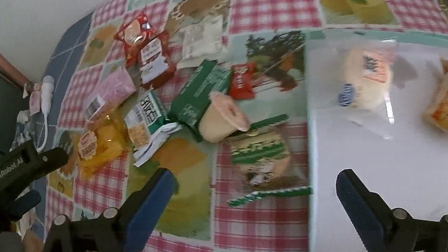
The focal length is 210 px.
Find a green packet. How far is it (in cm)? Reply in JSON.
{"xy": [190, 104], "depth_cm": 19.8}
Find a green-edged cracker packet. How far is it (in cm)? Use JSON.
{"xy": [261, 157], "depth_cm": 16.0}
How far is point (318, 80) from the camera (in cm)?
17.3
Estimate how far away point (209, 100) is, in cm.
19.5
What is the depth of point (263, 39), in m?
0.24
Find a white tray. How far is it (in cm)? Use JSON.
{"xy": [420, 171], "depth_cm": 14.7}
